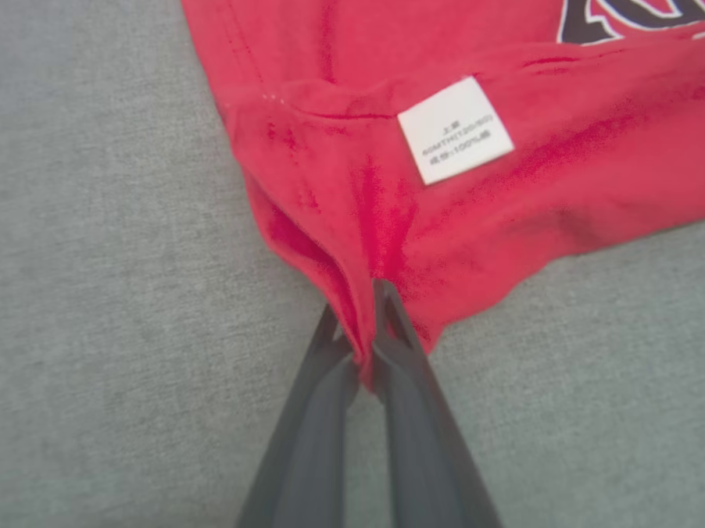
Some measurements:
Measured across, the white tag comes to 30 millimetres.
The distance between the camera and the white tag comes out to 121 millimetres.
